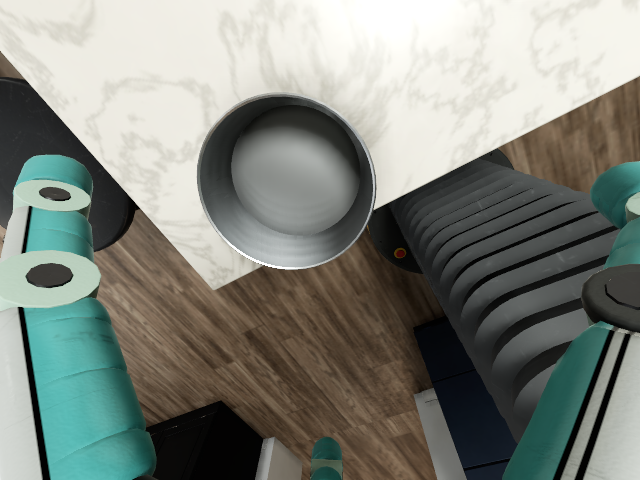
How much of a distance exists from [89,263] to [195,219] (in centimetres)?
28.5

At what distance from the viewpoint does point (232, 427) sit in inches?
76.03

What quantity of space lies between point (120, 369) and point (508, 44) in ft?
1.14

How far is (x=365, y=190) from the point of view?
0.27 metres

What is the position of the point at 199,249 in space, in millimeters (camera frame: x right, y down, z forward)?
(-157, 12, 350)

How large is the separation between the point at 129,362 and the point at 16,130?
1.85 metres

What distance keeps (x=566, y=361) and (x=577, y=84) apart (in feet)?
1.08

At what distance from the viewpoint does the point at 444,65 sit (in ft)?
0.82

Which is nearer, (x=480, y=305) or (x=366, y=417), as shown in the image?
(x=480, y=305)

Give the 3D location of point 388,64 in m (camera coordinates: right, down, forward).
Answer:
(0.065, -0.165, 0.253)

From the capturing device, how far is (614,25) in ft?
0.77

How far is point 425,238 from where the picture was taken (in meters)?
0.60

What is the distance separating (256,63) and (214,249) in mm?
217

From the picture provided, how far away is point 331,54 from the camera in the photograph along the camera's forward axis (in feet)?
0.82

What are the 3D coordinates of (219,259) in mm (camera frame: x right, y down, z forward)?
(-133, 26, 355)

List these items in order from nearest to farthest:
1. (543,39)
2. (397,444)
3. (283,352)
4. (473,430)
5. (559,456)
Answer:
(559,456) < (543,39) < (473,430) < (283,352) < (397,444)

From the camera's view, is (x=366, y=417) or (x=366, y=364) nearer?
(x=366, y=364)

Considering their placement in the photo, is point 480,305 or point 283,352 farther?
point 283,352

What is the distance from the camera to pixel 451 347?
4.185 feet

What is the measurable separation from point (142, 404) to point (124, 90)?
2.50 metres

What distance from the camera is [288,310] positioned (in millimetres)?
1556

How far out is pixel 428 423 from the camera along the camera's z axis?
5.391ft

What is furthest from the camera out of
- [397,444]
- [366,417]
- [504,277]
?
[397,444]
